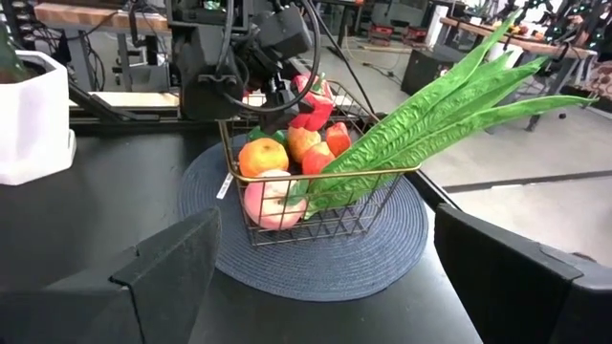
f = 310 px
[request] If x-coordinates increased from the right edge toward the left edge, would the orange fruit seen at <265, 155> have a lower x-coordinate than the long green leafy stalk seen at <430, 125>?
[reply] no
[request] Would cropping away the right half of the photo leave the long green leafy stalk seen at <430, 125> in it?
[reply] no
